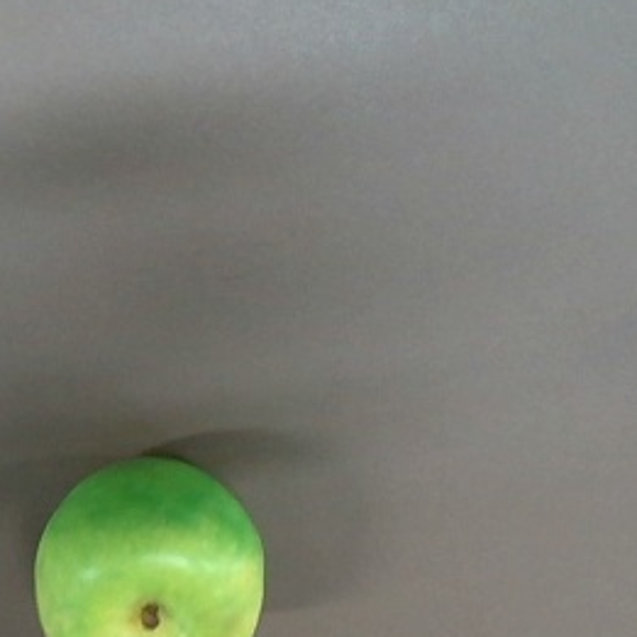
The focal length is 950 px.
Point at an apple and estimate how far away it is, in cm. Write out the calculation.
Pixel: (150, 572)
Edge pixels: (35, 577), (262, 577)
Size in the image = 262 - 35 = 227 px
Real size ≈ 7.9 cm
Depth = focal length × real size / size in the image = 950 × 7.9 / 227 = 33.1 cm
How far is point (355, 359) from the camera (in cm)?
34.9
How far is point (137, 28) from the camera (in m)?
0.31
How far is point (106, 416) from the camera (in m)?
0.36
